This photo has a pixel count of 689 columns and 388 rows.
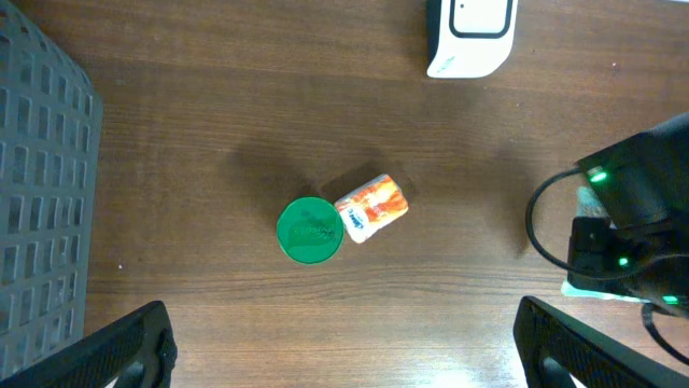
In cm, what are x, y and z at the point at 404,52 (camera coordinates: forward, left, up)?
(44.9, -7.4, 18.4)

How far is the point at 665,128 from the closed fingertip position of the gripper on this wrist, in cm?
22.5

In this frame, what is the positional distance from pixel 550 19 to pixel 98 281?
66.2 centimetres

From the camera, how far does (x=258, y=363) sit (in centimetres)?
40.9

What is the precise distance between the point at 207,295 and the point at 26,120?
0.782ft

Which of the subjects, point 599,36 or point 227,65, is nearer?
point 227,65

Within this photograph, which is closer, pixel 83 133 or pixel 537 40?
pixel 83 133

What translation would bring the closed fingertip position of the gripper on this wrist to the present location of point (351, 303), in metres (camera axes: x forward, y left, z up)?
(0.331, -0.007, -0.098)

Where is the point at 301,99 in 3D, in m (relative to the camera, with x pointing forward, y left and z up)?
(0.429, 0.055, 0.117)

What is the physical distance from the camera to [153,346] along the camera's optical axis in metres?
0.089

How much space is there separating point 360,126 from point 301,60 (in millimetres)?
108

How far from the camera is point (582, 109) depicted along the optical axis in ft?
1.577

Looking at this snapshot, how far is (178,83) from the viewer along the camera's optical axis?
410 millimetres

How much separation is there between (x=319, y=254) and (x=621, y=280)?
254 mm

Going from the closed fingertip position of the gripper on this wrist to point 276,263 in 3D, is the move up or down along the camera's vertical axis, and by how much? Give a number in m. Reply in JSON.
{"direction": "down", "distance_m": 0.048}

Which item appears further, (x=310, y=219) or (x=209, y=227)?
(x=209, y=227)

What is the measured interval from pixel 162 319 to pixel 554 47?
56.4cm

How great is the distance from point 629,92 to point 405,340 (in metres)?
0.467

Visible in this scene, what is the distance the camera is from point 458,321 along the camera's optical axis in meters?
0.444

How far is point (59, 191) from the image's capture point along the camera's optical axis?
31.5 cm

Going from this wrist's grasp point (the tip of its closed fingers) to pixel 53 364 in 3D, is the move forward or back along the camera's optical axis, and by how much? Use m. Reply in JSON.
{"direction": "back", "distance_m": 0.031}

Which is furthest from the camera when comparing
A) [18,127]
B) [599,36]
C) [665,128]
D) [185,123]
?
[599,36]

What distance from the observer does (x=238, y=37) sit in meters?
0.421

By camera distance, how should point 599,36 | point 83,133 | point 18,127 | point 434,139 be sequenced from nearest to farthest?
point 18,127 < point 83,133 < point 434,139 < point 599,36

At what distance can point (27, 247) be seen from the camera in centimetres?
27.7

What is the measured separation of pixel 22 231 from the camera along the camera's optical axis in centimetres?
26.8

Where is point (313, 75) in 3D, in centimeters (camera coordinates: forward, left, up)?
(43.2, 4.0, 14.7)
